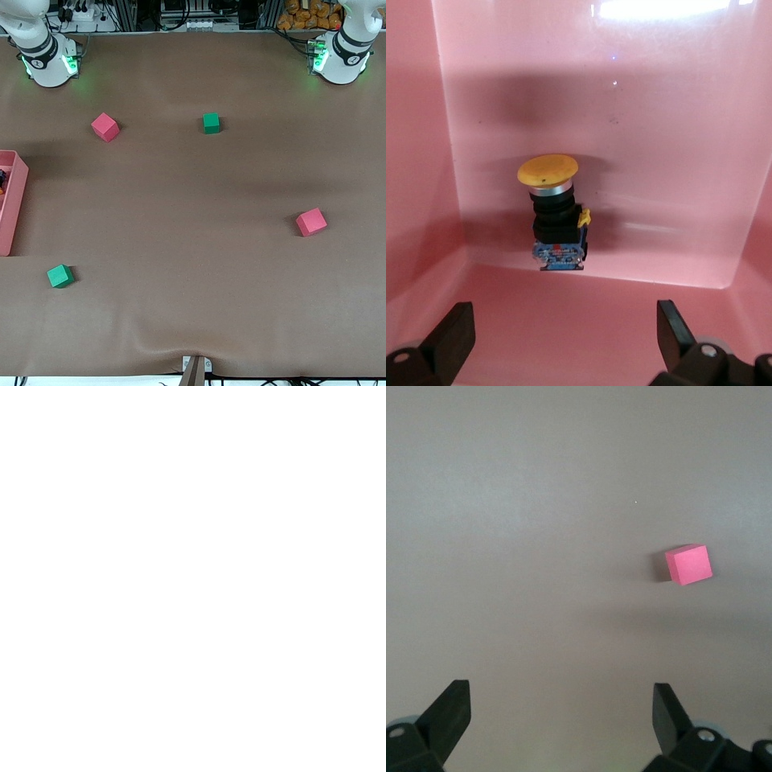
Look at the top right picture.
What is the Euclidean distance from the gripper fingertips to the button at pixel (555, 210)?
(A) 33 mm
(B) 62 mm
(B) 62 mm
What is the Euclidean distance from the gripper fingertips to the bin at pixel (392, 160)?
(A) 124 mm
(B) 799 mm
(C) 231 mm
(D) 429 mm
(A) 124 mm
